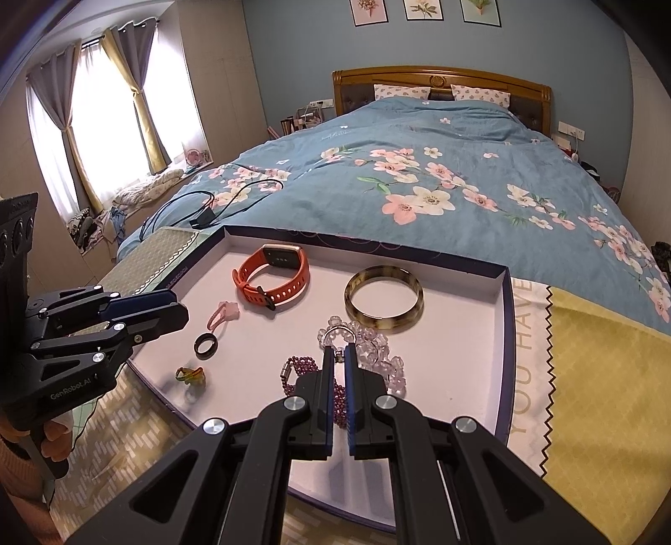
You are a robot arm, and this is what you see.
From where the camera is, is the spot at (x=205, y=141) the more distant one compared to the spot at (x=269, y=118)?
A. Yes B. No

B

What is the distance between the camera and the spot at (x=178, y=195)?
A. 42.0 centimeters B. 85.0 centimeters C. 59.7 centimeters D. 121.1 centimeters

B

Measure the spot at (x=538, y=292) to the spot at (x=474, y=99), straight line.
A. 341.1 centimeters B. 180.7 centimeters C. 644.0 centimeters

B

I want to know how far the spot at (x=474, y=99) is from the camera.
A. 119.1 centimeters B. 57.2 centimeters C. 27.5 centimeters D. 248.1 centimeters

A

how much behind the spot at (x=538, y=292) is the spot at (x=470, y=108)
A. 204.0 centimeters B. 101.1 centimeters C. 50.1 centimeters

B

